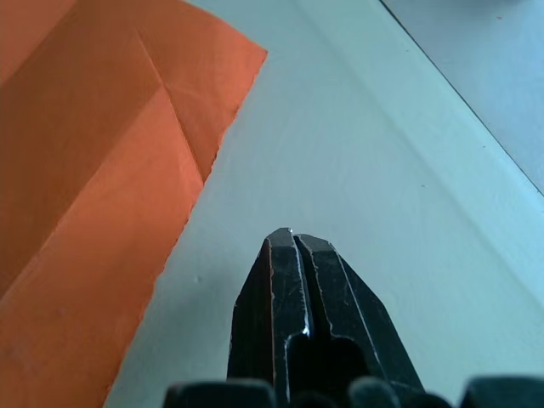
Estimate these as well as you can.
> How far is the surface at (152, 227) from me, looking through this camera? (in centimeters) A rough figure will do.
11
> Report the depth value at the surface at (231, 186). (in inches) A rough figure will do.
5
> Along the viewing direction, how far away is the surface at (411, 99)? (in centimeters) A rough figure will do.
15
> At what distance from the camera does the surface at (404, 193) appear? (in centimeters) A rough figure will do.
14
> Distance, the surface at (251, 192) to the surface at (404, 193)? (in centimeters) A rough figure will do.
7
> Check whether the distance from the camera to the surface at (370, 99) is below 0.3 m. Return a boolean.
True
